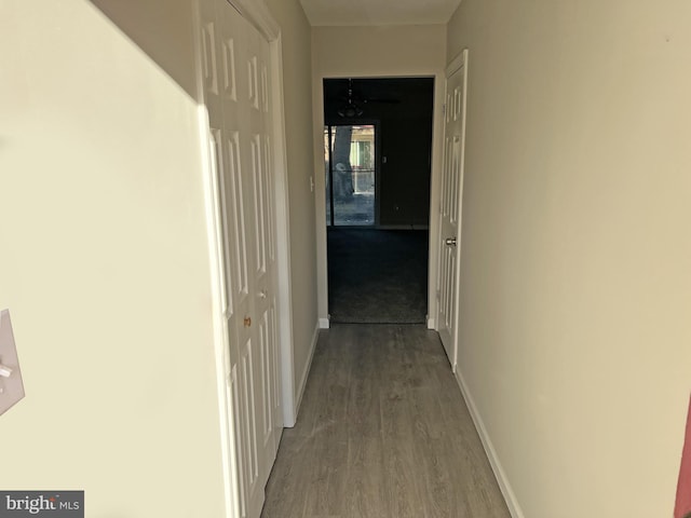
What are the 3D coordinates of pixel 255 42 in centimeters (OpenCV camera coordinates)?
(-37, -89, 197)

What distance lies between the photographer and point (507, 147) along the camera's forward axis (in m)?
2.12

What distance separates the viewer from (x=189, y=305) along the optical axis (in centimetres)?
125

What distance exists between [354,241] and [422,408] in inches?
212

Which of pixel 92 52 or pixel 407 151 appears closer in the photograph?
pixel 92 52

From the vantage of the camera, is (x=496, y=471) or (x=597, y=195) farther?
(x=496, y=471)

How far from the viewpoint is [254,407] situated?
6.24 feet

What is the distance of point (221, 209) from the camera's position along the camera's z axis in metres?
1.43

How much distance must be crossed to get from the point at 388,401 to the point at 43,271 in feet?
8.20

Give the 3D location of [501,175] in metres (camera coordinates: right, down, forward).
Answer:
(0.72, -0.39, 2.22)

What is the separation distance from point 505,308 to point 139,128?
1.70 metres

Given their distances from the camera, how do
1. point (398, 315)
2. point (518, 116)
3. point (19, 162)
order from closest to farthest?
point (19, 162), point (518, 116), point (398, 315)

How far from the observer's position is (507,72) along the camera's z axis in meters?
2.13

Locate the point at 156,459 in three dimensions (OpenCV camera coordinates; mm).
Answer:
(-415, 439, 1048)

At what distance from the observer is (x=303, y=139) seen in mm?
3234

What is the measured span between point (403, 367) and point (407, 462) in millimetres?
1072

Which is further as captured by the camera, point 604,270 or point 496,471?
point 496,471

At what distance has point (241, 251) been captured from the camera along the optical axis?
1714 millimetres

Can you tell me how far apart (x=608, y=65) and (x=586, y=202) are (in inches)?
14.2

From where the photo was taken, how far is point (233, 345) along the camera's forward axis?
1.57 m

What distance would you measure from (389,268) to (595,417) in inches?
195

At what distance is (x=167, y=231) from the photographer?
1108 millimetres

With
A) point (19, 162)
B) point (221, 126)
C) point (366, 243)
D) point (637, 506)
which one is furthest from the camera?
point (366, 243)
